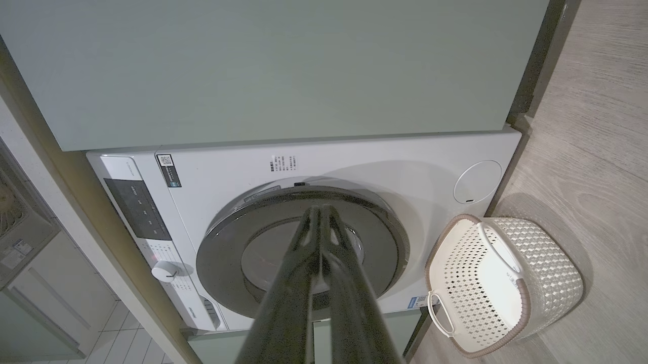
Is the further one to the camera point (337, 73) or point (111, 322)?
point (111, 322)

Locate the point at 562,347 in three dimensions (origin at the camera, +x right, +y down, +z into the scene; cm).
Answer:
(44.1, 30.6, 42.2)

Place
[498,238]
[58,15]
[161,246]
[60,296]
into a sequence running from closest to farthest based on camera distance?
[58,15], [498,238], [161,246], [60,296]

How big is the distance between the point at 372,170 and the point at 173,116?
342 millimetres

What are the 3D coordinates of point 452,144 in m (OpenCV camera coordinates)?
(0.241, -0.067, 0.456)

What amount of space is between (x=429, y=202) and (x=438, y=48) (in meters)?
0.298

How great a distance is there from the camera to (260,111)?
381 mm

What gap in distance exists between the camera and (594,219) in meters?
0.369

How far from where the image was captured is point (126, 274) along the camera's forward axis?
0.509m

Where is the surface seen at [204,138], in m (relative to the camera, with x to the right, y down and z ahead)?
(-0.188, -0.067, 0.392)

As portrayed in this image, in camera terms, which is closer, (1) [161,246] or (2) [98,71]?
(2) [98,71]

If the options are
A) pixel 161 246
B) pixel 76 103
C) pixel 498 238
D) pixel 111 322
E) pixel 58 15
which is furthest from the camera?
pixel 111 322

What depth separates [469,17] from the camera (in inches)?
13.67

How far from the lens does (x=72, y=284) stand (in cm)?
108.0

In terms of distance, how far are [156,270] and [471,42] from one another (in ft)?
2.461

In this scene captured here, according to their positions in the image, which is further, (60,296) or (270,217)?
(60,296)

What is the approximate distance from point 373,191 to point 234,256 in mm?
321

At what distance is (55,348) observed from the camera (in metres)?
1.005

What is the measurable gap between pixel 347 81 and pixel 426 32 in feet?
0.428

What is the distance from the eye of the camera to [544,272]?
0.379 metres

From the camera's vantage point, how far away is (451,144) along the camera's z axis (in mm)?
456

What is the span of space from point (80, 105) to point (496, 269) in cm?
86.4

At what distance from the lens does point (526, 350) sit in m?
0.504
